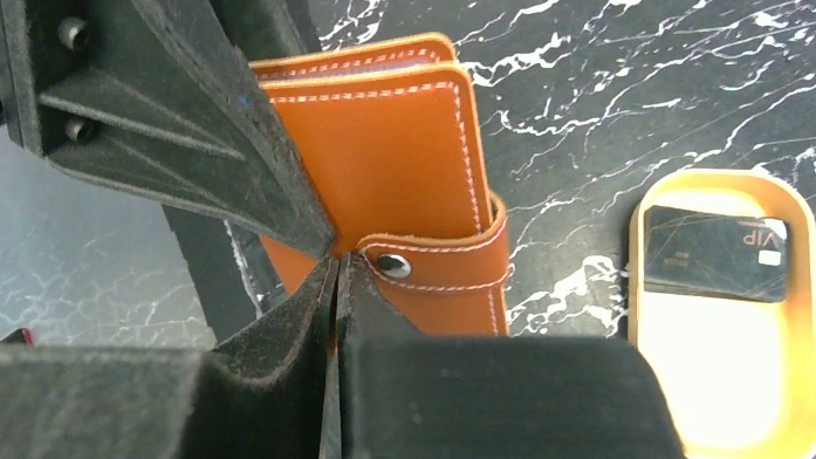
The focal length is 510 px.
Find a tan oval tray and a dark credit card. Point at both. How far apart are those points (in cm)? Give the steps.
Tan oval tray: pixel (729, 351), depth ≈ 35.1 cm
Dark credit card: pixel (715, 255), depth ≈ 34.8 cm
Offset in the image plane ≈ 6.9 cm
Depth offset = 35.1 - 34.8 = 0.3 cm
Straight-line distance = √(offset in the image plane² + depth offset²) = √(6.9² + 0.3²) = 6.9 cm
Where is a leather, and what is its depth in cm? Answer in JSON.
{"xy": [375, 103], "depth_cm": 11.1}
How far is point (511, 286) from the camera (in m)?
0.41
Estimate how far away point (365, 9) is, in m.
0.51
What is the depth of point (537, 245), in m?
0.41
